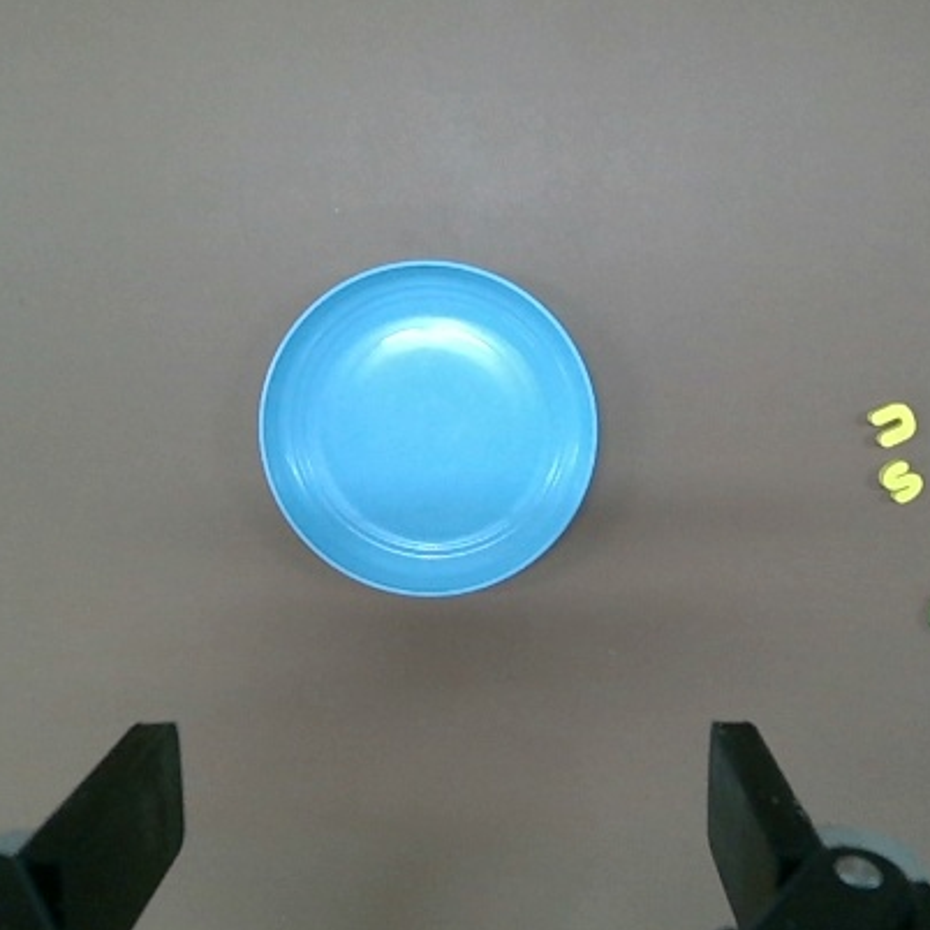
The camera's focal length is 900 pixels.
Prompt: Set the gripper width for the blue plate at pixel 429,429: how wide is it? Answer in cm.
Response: roughly 19.8 centimeters

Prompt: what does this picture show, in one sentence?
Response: it's a top-down view of an empty blue plate on a plain brownish surface, with a couple of small yellow letters off to the right and gripper jaws at the bottom.

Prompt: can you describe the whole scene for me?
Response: a round blue plate sits on a plain grey-brown surface, seen from above. over at the right edge there are two small yellow letter-shaped pieces. the dark jaws of a gripper poke in at the bottom left and bottom right corners.

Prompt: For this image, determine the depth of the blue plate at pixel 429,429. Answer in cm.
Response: roughly 54.3 centimeters

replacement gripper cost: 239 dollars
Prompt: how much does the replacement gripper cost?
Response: 239 dollars

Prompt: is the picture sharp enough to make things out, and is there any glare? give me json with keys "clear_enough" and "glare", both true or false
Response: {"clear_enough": true, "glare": true}

